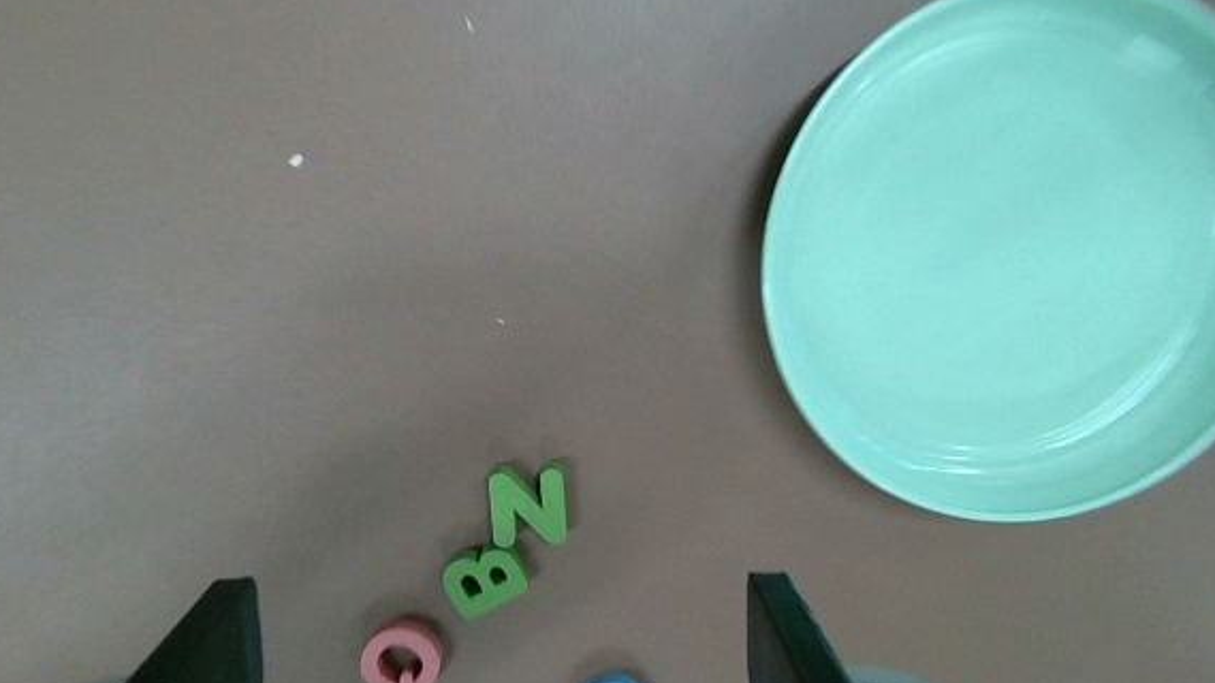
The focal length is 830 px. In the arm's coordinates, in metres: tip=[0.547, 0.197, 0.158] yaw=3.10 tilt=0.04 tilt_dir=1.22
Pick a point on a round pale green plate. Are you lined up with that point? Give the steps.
Round pale green plate: pixel (1002, 244)
Spot straight below the gripper: (531, 377)
Gap right in the picture ≈ 0.181 m
Gap up in the picture ≈ 0.052 m
Picture right, in the arm's axes = (cos(yaw), sin(yaw)) = (cos(3.10), sin(3.10)) = (-0.999, 0.042)
Picture up, in the arm's axes = (-sin(yaw), cos(yaw)) = (-0.042, -0.999)
Move = gap right × picture right + gap up × picture up = 0.181 × (-0.999, 0.042) + 0.052 × (-0.042, -0.999) = (-0.183, -0.044) m
New position = tip + move = (0.547, 0.197) + (-0.183, -0.044) = (0.364, 0.153) m
Distance to move = √((-0.183)² + (-0.044)²) = 0.188 m
Lined up (within 0.02 m)? 0.188 ≥ 0.02, so no
